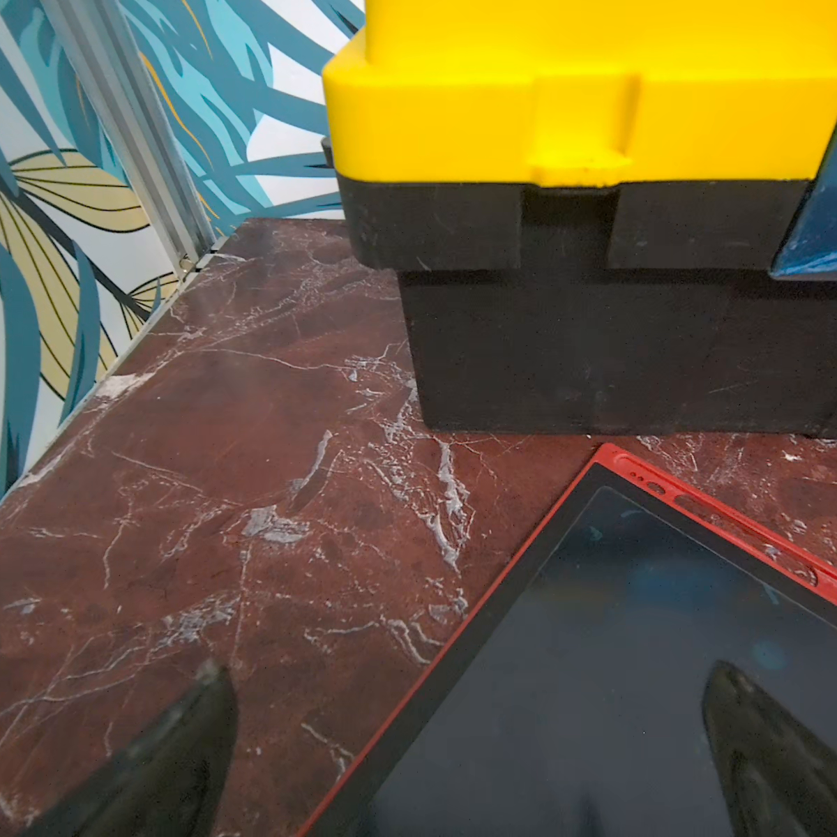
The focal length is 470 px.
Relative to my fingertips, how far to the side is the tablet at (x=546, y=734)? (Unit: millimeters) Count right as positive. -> 27
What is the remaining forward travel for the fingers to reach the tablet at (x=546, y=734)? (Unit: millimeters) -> 34
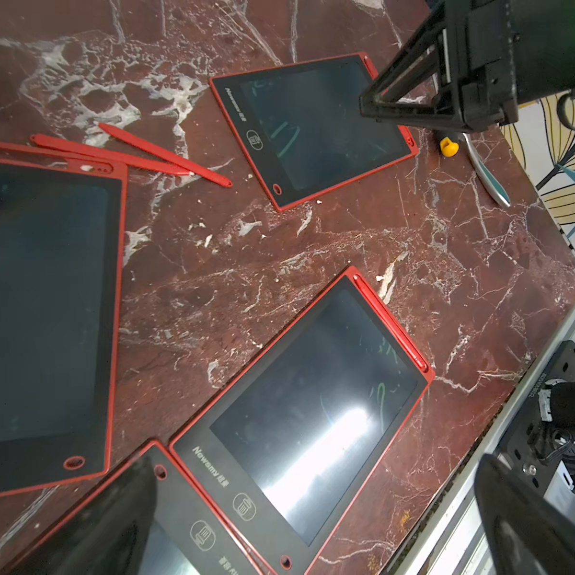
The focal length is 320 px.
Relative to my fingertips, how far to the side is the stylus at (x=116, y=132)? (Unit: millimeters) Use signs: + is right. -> -169
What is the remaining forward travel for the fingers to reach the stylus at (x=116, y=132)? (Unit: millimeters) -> 237
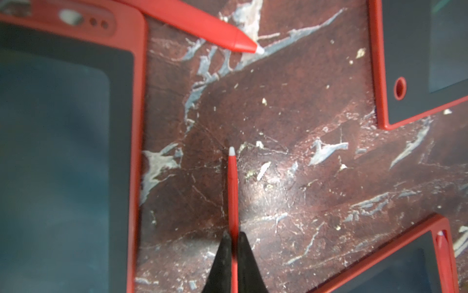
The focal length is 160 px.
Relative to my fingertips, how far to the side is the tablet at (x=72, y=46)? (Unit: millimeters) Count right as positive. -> -64
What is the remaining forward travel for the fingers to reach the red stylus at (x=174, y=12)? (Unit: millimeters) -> 21
